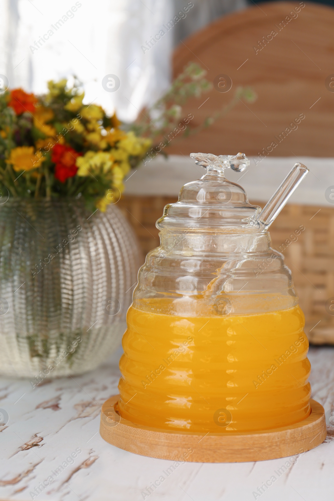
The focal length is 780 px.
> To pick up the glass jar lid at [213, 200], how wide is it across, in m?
0.061 m
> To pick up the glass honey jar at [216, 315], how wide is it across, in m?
0.095 m
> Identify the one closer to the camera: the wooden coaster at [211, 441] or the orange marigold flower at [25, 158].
the wooden coaster
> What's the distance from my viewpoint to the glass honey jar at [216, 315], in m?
0.410 m
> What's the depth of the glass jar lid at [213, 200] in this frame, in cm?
43.1 cm
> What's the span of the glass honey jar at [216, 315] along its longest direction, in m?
0.149 m
